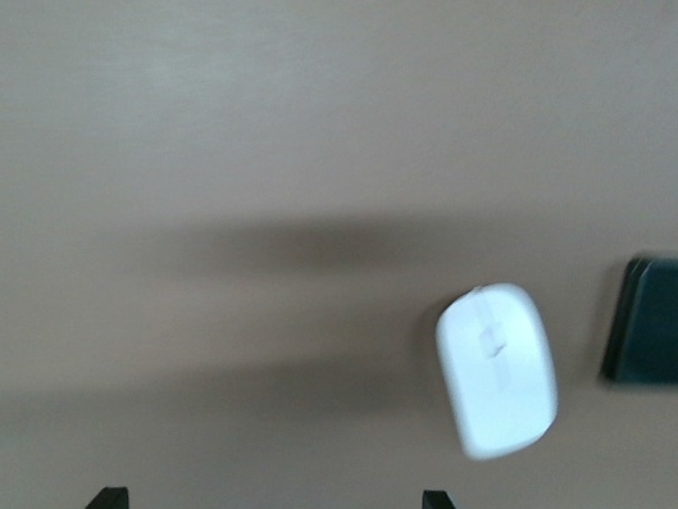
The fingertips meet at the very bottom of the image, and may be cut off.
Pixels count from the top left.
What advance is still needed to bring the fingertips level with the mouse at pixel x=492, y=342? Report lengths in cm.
14.1 centimetres
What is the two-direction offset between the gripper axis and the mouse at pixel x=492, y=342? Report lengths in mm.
123 millimetres to the right / 32 millimetres up
